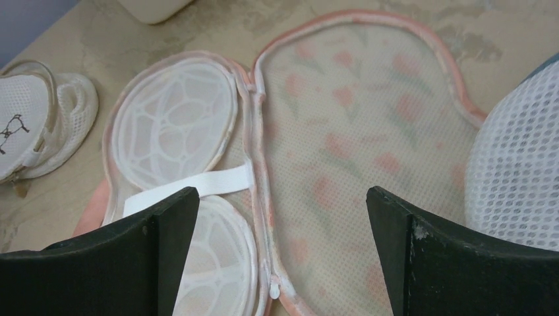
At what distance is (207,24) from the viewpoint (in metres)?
0.373

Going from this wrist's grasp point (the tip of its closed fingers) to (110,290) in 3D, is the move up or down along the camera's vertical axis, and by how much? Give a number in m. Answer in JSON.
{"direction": "down", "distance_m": 0.018}

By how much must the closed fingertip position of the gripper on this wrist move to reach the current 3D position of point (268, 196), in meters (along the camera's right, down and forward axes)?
(-0.012, 0.013, 0.089)

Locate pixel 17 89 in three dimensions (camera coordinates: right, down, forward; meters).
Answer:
(-0.361, -0.097, 0.379)

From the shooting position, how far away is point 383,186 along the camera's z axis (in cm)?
22.6

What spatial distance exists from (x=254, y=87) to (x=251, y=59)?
5.8 cm

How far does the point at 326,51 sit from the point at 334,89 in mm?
51

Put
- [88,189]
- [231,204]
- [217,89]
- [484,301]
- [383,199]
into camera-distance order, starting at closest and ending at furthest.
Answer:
1. [484,301]
2. [383,199]
3. [231,204]
4. [217,89]
5. [88,189]

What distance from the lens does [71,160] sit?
1.154ft

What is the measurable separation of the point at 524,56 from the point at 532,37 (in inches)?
0.81

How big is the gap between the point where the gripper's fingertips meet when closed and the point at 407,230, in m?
0.067

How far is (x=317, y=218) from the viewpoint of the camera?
233 millimetres

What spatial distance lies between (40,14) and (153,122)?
0.423m

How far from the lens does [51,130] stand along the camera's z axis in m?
0.336

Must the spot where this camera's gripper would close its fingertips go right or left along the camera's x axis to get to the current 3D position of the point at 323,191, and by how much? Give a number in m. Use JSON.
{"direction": "right", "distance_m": 0.034}

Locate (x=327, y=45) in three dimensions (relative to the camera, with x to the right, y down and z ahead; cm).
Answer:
(4.5, -12.3, 29.8)

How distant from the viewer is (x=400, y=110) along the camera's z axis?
0.246 metres

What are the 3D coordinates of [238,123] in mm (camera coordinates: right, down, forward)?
(-44, -37, 272)

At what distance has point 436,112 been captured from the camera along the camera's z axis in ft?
0.776

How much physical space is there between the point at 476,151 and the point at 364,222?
9.2cm

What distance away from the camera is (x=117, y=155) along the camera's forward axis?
0.294 metres

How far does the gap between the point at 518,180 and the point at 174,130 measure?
0.961ft

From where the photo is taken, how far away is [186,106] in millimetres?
313

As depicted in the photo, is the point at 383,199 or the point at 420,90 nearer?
the point at 383,199

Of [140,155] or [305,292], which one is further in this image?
[140,155]

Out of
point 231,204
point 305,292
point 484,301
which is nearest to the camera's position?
point 484,301

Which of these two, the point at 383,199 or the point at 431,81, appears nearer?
the point at 383,199
